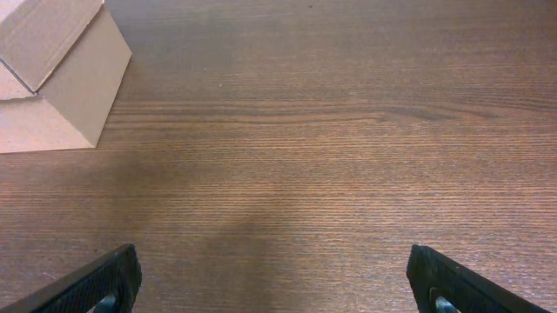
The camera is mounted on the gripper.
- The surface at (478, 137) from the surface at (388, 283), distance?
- approx. 15.0 cm
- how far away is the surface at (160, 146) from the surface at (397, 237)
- approx. 20.4 cm
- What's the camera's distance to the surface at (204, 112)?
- approx. 27.0 cm
